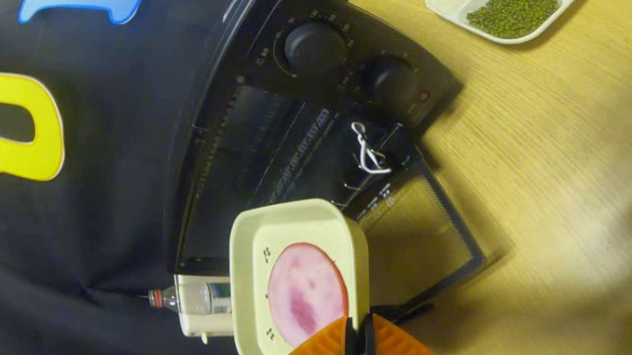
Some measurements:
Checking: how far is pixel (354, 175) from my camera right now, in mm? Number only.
241
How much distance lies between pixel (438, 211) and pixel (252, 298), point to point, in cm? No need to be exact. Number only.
17
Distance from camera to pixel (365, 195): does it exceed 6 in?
Yep.
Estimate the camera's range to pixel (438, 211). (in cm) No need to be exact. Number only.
18
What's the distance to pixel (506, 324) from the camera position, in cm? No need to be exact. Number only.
15
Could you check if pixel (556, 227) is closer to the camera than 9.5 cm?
Nope.
